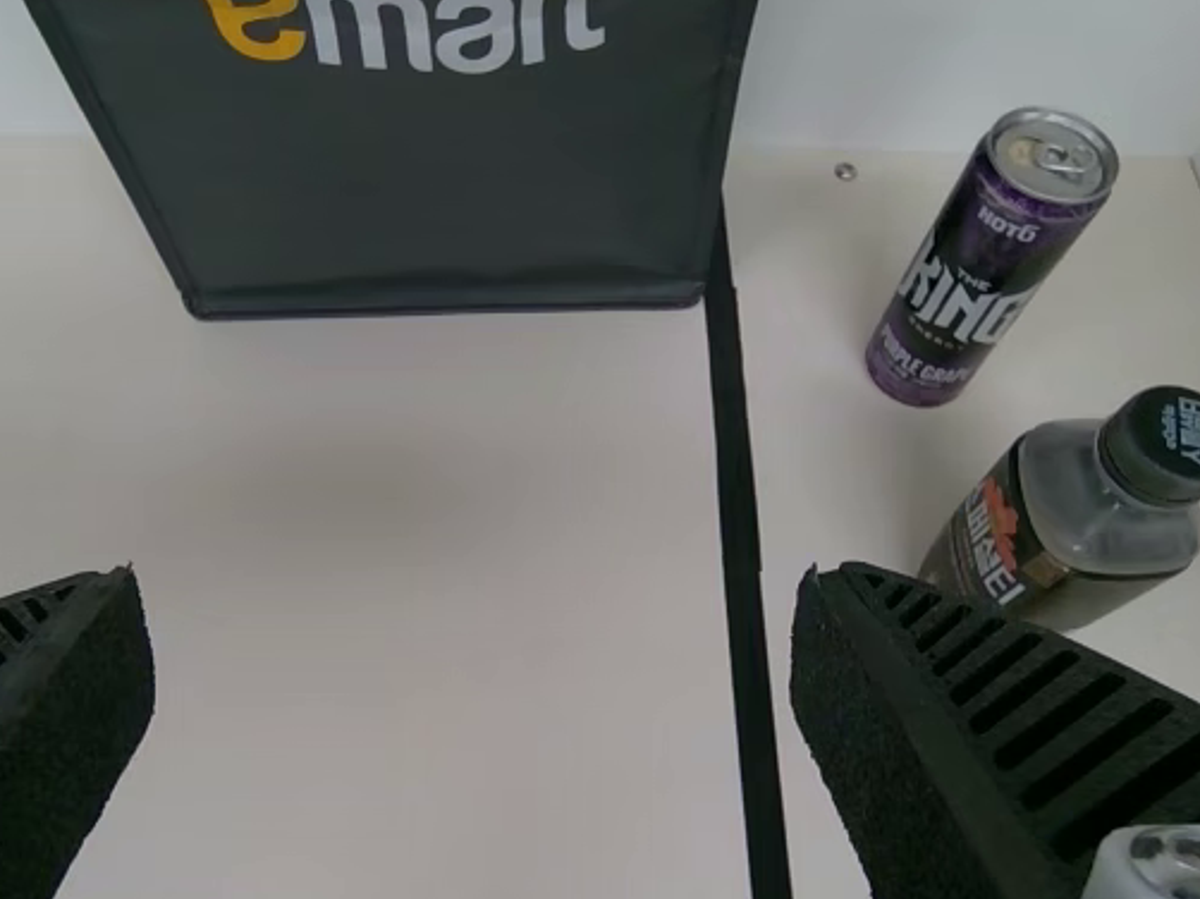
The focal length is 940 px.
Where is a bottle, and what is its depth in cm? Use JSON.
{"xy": [1081, 520], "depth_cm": 34.0}
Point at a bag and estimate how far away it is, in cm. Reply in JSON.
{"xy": [338, 137], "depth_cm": 40.3}
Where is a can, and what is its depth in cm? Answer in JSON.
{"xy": [1041, 175], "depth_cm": 38.5}
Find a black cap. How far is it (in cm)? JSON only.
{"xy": [1172, 443], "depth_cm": 31.4}
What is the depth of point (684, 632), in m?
0.455
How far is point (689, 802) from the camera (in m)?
0.421
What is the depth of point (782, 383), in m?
0.517
